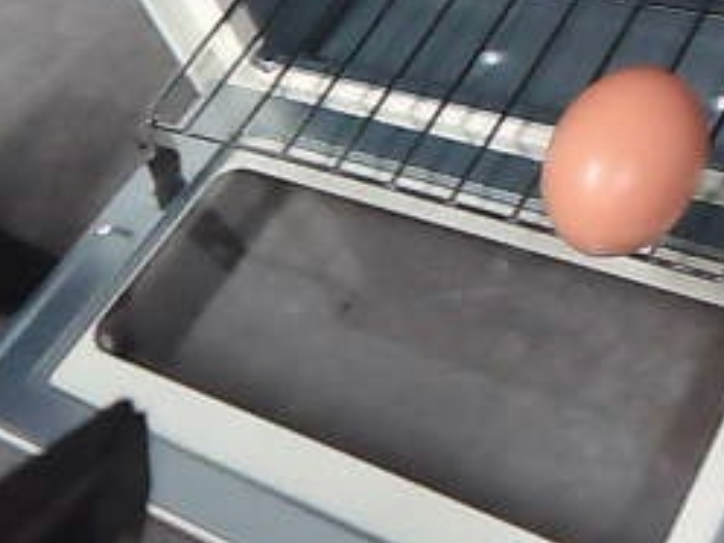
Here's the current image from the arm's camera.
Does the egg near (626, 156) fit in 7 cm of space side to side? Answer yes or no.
yes

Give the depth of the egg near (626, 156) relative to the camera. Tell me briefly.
The estimated depth of the egg near (626, 156) from the camera is 0.365 m.

